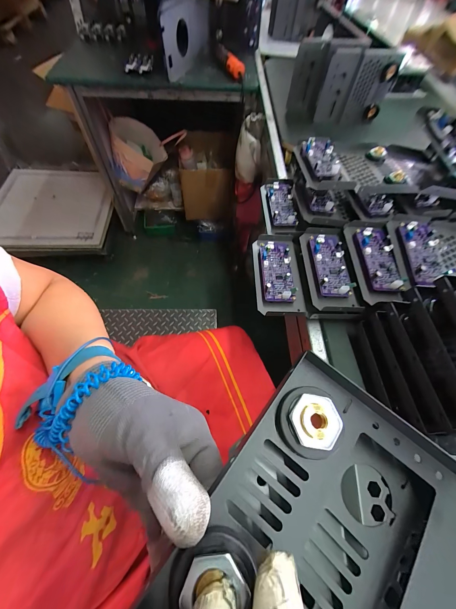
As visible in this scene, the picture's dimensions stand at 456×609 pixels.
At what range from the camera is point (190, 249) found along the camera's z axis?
1.50 meters

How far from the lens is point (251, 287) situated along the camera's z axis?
51.98 inches

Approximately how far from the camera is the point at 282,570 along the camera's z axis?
0.10 meters

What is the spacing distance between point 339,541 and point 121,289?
130.6 centimetres

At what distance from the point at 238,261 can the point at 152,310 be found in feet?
1.76

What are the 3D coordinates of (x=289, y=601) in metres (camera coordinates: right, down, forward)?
(0.022, 0.107, 0.090)

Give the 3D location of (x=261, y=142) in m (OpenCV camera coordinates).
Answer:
(0.099, -0.483, 0.739)

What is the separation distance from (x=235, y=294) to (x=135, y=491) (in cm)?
121.2

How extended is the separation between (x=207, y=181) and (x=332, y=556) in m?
1.34

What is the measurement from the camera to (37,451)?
0.615 ft

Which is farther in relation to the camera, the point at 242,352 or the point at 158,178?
the point at 158,178

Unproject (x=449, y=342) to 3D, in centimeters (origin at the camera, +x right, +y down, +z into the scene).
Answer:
(25.2, 4.3, 28.3)

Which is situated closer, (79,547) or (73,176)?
(79,547)

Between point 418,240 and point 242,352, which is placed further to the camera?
point 242,352

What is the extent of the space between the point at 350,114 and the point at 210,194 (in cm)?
78.5

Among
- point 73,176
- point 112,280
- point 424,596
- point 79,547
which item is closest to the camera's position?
point 424,596

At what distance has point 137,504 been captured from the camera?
0.17 m

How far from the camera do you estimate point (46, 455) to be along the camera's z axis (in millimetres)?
192

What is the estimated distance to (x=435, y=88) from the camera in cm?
79.3

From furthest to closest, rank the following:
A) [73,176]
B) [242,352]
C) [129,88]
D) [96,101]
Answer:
[73,176], [96,101], [129,88], [242,352]

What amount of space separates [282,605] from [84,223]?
1.55 meters

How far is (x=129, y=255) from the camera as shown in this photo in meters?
1.52

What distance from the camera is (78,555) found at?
0.21 meters
